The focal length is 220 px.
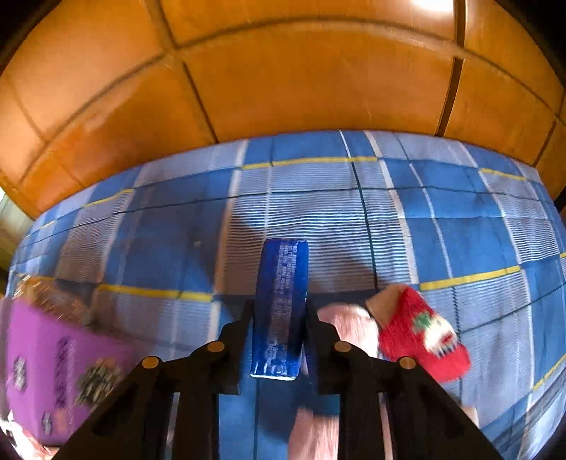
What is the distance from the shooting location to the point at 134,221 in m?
0.249

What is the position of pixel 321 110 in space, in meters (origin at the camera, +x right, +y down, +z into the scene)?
(0.064, -0.199, 0.267)

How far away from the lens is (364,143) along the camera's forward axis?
24.8cm

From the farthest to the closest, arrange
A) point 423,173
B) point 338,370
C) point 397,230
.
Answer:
point 423,173, point 397,230, point 338,370

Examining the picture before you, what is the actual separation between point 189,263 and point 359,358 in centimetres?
18.2

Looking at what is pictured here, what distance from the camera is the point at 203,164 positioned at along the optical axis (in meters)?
0.276

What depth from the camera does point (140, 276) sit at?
0.676 feet

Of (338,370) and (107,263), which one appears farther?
(107,263)

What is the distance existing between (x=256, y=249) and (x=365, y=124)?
0.259 m

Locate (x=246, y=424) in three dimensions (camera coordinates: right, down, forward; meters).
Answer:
(-0.025, 0.140, 0.128)

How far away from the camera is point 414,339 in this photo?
11.4 centimetres

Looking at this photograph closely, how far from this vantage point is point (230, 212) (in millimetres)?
226

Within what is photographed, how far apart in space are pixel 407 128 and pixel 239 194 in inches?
11.34

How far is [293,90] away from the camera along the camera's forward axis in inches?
9.51

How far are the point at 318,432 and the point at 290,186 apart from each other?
0.223m

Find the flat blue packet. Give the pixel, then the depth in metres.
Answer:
(279, 311), 0.103 metres

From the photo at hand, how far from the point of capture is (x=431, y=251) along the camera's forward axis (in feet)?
0.556

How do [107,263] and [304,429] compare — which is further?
[107,263]
